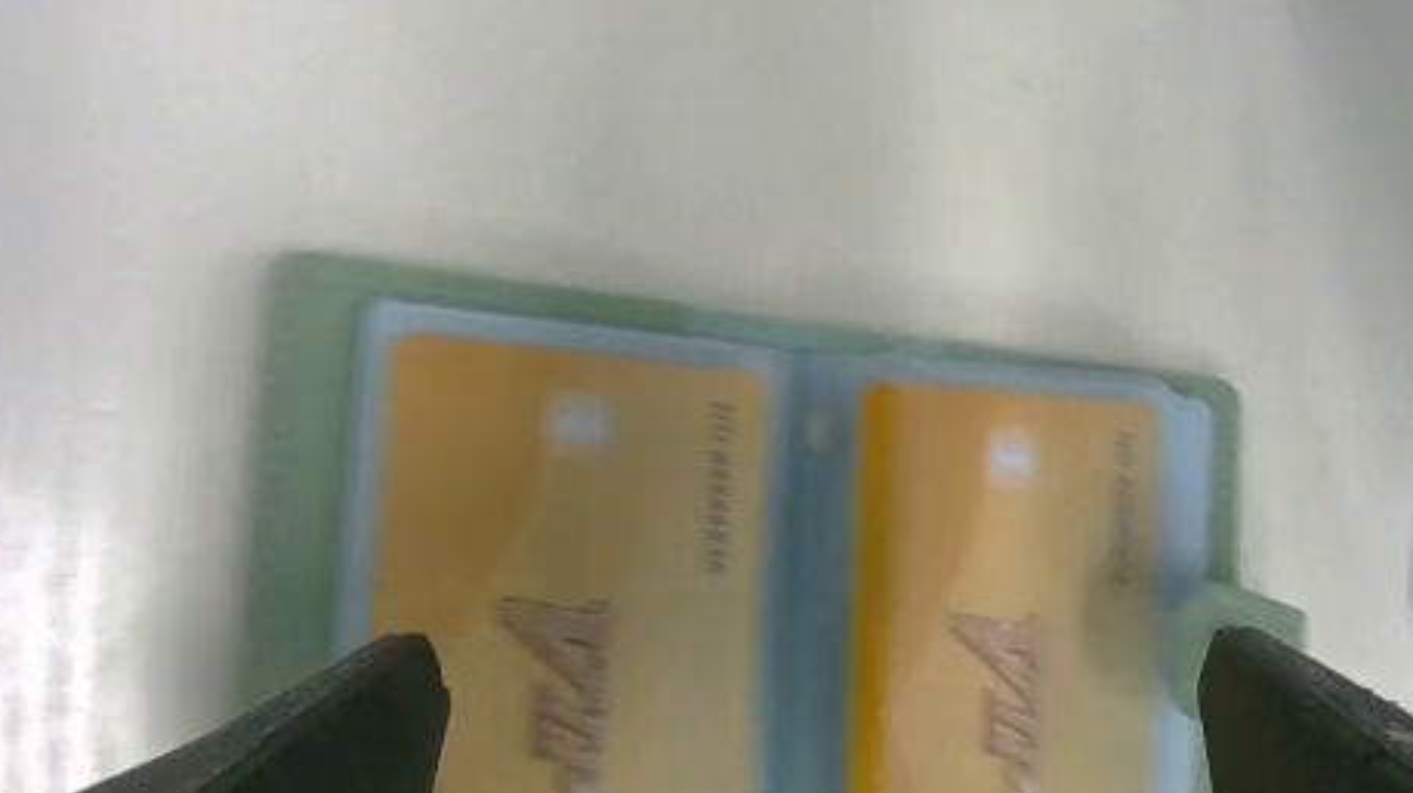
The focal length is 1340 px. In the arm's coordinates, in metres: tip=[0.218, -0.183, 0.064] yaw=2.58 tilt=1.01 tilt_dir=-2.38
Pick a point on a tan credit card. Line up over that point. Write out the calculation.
Tan credit card: pixel (569, 553)
Where the gripper would land: (709, 652)
Gap right in the image: about -0.021 m
Gap up in the image: about 0.014 m
Image right, in the arm's axes = (cos(yaw), sin(yaw)) = (cos(2.58), sin(2.58)) = (-0.846, 0.533)
Image up, in the arm's axes = (-sin(yaw), cos(yaw)) = (-0.533, -0.846)
Move = gap right * image right + gap up * image up = -0.021 * (-0.846, 0.533) + 0.014 * (-0.533, -0.846) = (0.010, -0.023) m
New position = tip + move = (0.218, -0.183) + (0.010, -0.023) = (0.228, -0.206) m
Length of the move = sqrt(0.010^2 + (-0.023)^2) = 0.025 m
Lined up to begin with (within 0.02 m)? 0.025 >= 0.02, so no
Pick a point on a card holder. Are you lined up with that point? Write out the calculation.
Card holder: pixel (794, 572)
Where the gripper would land: (709, 652)
Gap right in the image: about 0.013 m
Gap up in the image: about 0.012 m
Image right, in the arm's axes = (cos(yaw), sin(yaw)) = (cos(2.58), sin(2.58)) = (-0.846, 0.533)
Image up, in the arm's axes = (-sin(yaw), cos(yaw)) = (-0.533, -0.846)
Move = gap right * image right + gap up * image up = 0.013 * (-0.846, 0.533) + 0.012 * (-0.533, -0.846) = (-0.017, -0.003) m
New position = tip + move = (0.218, -0.183) + (-0.017, -0.003) = (0.201, -0.186) m
Length of the move = sqrt((-0.017)^2 + (-0.003)^2) = 0.017 m
Lined up (within 0.02 m)? 0.017 < 0.02, so yes
